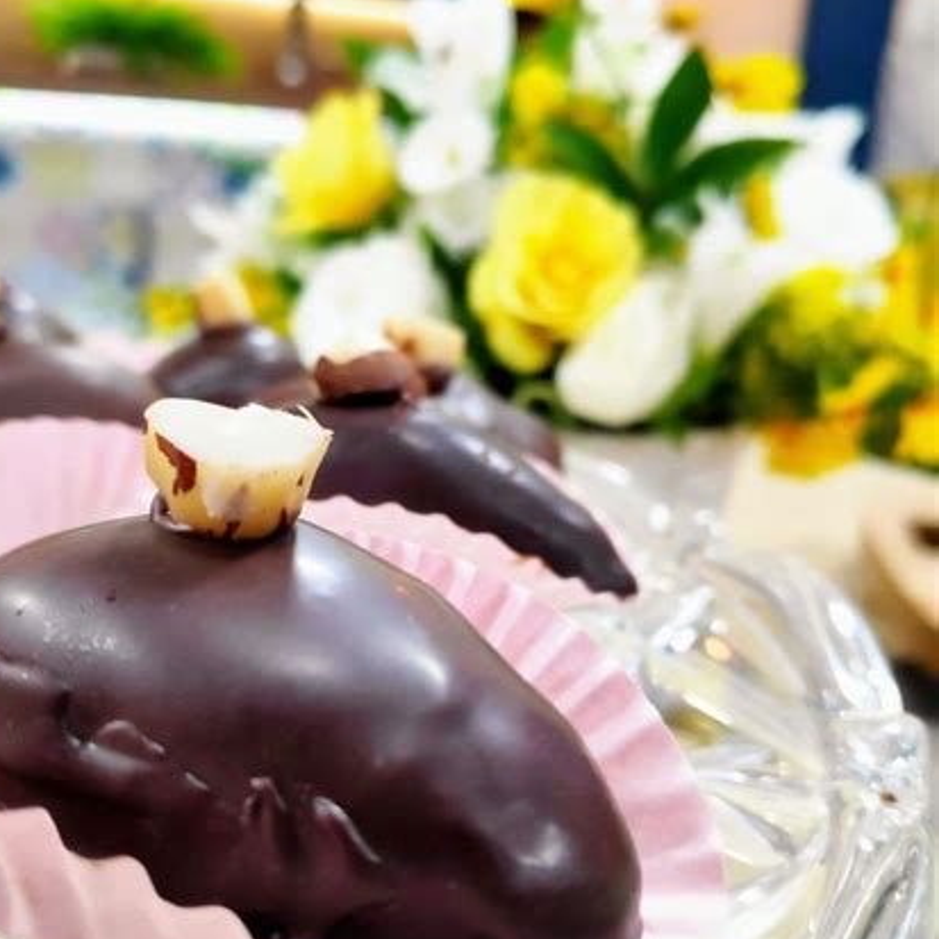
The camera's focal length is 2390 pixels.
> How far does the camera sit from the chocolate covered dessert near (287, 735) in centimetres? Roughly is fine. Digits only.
16
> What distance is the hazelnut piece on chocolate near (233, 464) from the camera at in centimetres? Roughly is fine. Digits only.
17
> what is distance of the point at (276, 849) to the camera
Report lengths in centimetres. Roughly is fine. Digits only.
16
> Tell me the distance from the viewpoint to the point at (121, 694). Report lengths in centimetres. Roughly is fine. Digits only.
16
